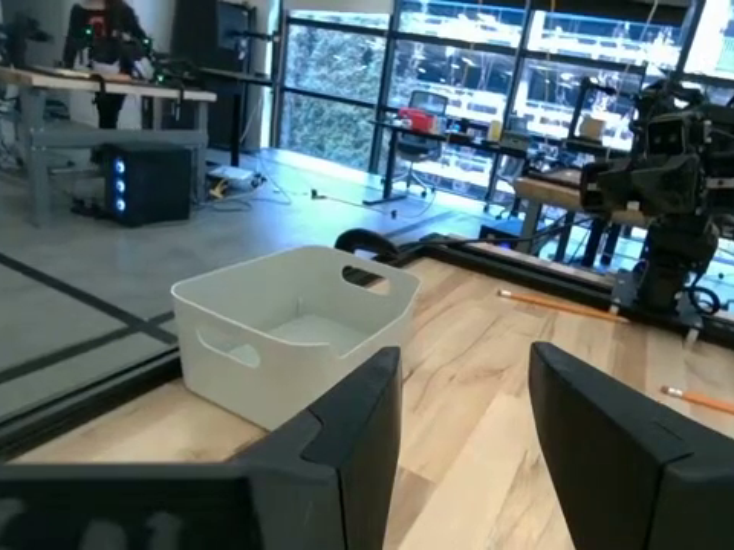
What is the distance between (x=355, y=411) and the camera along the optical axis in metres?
0.073

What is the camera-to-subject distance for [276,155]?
17.741 feet

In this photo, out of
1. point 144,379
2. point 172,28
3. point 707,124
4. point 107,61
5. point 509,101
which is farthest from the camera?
point 509,101

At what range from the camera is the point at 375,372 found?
9.0cm

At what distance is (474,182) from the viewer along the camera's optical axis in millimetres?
4644

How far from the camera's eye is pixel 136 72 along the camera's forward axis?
3469 mm

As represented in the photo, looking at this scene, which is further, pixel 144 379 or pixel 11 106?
pixel 11 106

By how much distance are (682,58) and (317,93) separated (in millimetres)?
3237

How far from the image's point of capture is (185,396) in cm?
39.6

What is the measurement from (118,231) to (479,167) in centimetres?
301.9

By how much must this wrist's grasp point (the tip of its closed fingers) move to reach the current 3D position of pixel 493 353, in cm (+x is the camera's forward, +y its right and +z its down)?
(42.0, 11.6, 6.5)

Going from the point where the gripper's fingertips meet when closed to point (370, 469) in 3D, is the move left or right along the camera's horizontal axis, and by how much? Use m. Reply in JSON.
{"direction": "left", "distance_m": 0.021}

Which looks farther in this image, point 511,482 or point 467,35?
point 467,35

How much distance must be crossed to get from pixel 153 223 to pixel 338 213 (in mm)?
1470

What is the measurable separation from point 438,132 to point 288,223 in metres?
1.692

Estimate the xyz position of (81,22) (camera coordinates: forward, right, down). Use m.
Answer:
(3.210, -1.730, -1.548)

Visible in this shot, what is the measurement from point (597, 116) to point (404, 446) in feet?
12.189

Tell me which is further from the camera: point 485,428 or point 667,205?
point 667,205

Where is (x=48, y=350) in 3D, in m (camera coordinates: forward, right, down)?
(1.894, -1.141, 0.273)

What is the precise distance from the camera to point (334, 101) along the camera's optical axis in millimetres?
4972

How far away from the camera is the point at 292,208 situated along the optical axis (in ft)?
13.844

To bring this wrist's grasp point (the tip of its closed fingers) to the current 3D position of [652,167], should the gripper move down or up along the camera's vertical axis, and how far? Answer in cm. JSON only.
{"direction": "up", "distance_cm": 14.0}

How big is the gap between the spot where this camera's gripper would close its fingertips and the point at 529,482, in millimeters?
287

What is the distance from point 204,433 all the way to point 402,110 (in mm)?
4592

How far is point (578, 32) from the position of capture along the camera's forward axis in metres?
3.762

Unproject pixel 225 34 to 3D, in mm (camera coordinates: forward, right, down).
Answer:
(3968, -1084, -1868)

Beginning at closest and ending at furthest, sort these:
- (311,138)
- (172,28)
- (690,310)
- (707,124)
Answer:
(707,124), (690,310), (172,28), (311,138)
